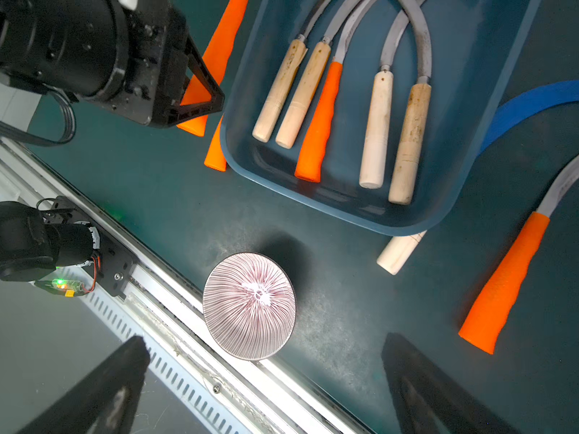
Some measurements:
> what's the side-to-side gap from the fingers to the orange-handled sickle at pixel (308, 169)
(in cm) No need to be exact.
Roughly 6 cm to the right for the orange-handled sickle at pixel (308, 169).
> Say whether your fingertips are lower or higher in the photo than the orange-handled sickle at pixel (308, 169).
The fingertips are lower in the photo.
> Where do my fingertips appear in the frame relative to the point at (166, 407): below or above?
The fingertips appear above the point at (166, 407) in the frame.
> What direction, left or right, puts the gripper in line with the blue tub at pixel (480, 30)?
Right, as far as I can tell.
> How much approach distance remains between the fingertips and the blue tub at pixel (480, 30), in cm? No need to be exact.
The blue tub at pixel (480, 30): 27 cm.
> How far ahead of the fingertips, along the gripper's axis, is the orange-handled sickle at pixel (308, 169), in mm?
230 mm more.
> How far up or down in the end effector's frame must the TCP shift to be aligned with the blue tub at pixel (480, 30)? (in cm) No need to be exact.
The up/down offset of the blue tub at pixel (480, 30) from the tool axis, in the gripper frame, is 14 cm up.
